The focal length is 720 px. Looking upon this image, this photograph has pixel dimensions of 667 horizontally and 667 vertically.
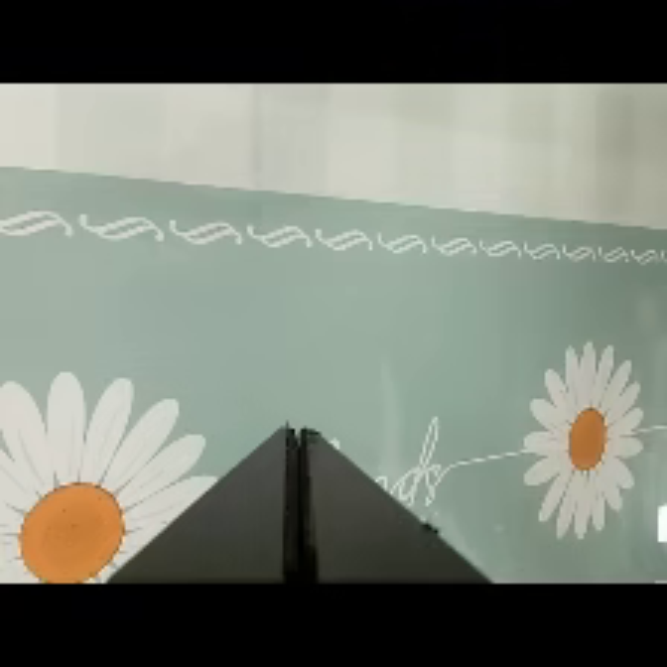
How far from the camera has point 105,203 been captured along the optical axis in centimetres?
26.3

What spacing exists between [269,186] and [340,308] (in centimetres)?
6.4

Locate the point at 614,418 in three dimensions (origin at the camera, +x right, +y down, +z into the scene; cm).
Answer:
(19.2, 4.6, 45.2)

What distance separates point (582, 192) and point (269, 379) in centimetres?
23.3

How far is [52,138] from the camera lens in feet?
0.82

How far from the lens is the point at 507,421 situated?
15.54 inches

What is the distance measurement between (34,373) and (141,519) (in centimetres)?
7.1

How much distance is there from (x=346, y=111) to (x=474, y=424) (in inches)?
6.84

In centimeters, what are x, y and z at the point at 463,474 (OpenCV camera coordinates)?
(8.0, 6.9, 37.8)

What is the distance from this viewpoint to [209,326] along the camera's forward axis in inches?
11.41

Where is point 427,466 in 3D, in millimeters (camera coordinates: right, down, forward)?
(59, 61, 363)

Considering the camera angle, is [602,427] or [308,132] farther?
[602,427]

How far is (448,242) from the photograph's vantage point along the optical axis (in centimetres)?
36.1

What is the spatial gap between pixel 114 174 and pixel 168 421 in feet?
0.32

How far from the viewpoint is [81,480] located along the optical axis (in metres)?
0.27

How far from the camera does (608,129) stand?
0.43 metres

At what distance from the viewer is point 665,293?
47.4cm

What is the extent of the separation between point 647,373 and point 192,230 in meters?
0.33

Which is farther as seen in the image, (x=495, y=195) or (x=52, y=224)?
(x=495, y=195)

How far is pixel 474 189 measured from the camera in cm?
36.9

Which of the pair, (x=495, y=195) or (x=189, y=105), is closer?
(x=189, y=105)
